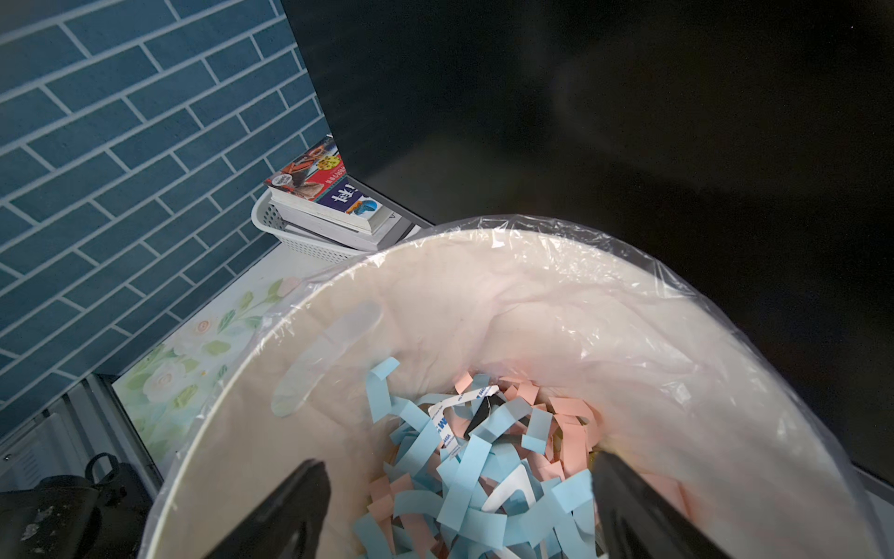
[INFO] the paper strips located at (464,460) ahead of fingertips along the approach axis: 12.5 cm
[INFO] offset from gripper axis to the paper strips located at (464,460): 1.2 cm right, then 16.6 cm down
